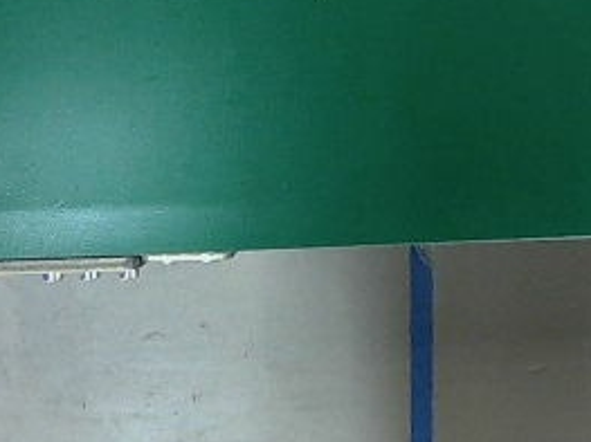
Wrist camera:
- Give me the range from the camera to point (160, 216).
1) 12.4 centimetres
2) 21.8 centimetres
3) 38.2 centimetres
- 3
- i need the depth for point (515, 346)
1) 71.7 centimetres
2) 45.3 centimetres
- 2
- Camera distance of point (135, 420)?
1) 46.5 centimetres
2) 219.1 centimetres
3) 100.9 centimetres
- 1
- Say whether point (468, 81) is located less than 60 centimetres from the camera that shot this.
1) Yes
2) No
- 1
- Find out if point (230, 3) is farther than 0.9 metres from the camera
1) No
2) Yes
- 1
